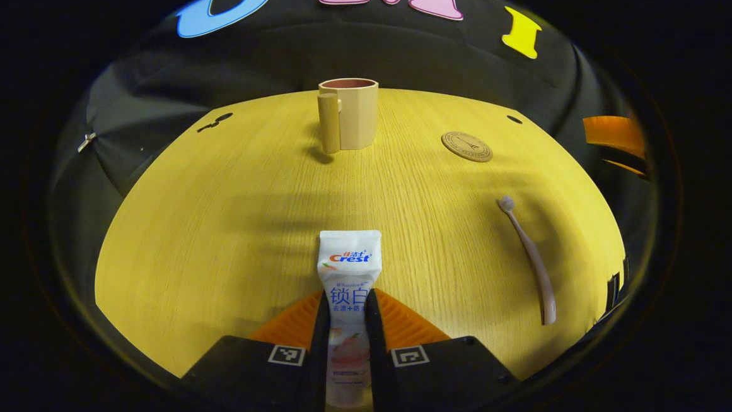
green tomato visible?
no

Tell me the distance between the wooden desktop at (213, 243) and the spot at pixel (410, 291). Report lengths in mm. Roughly is fine. Just the number.
196

